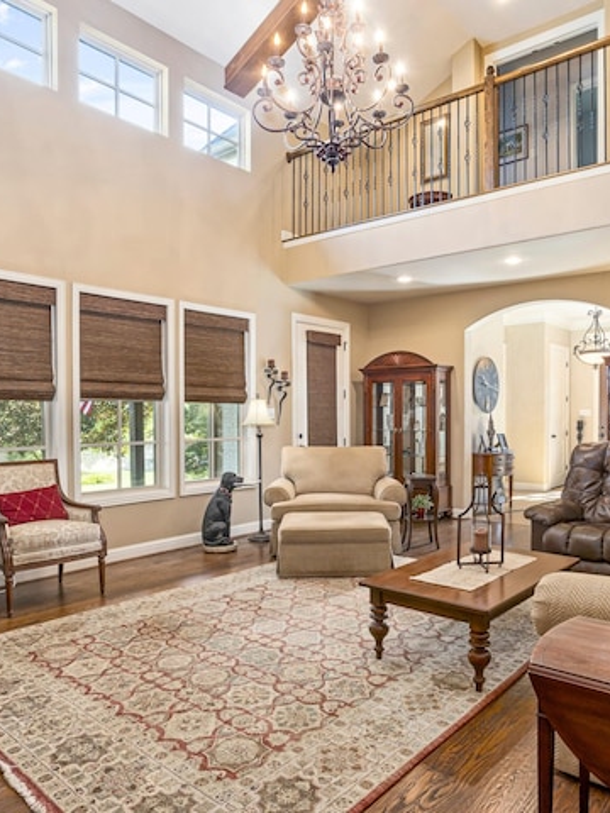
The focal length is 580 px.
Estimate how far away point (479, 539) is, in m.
3.16
